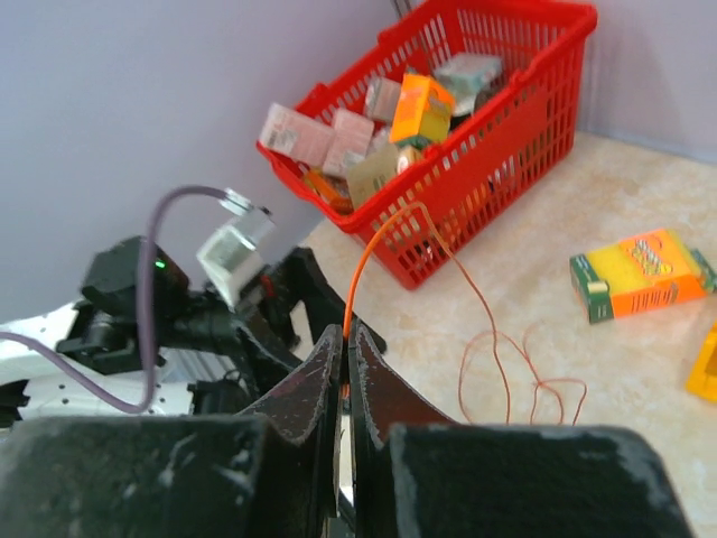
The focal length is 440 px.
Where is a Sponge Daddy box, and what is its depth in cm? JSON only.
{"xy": [648, 271], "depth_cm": 52.3}
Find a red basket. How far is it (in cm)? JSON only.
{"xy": [474, 174], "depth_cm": 62.5}
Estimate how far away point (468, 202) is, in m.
0.664
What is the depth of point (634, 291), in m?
0.522
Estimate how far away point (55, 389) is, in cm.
51.0
